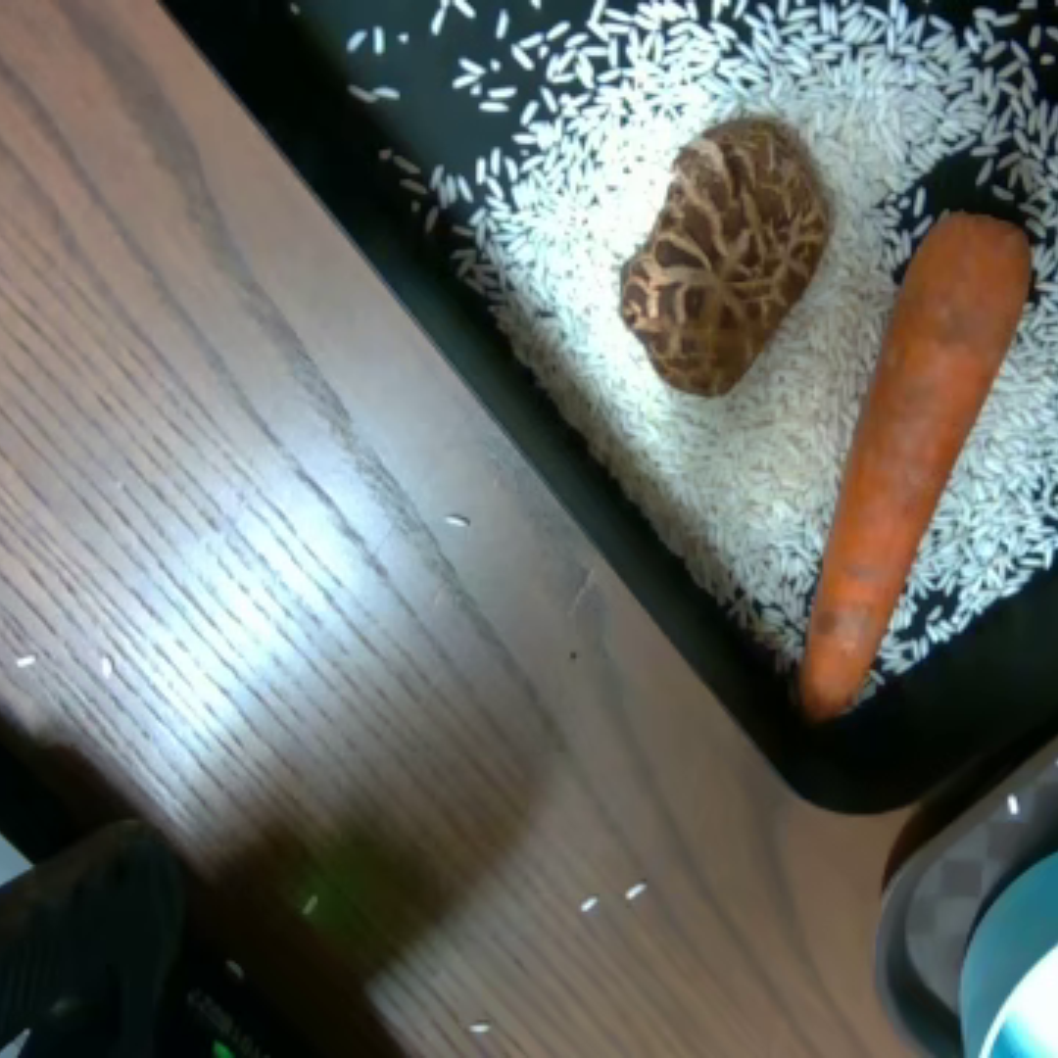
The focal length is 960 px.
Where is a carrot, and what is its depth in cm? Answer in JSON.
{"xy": [965, 280], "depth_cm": 21.5}
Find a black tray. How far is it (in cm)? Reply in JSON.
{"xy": [1006, 686], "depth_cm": 24.9}
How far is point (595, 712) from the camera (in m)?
0.271
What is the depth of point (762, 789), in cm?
27.7
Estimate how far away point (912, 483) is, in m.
0.231
